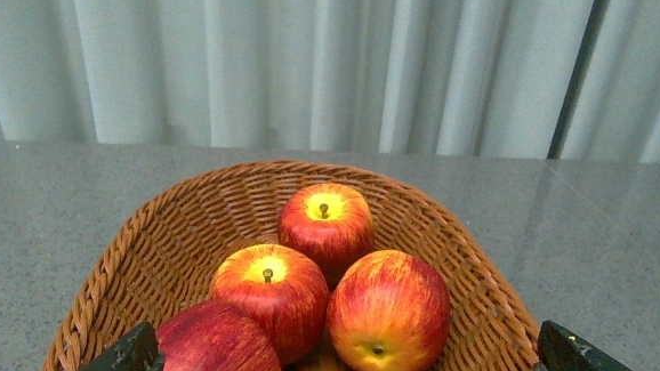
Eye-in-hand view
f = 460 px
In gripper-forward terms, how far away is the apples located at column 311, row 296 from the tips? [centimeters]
Approximately 12.2 cm.
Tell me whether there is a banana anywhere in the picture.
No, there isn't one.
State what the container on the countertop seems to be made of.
It seems to be made of woven wicker.
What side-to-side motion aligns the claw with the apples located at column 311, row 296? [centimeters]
0.2 cm left.
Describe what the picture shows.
A brown woven basket holding several red and yellow apples sits on a speckled gray surface in front of a pale curtain, with dark gripper tips visible at the lower edges.
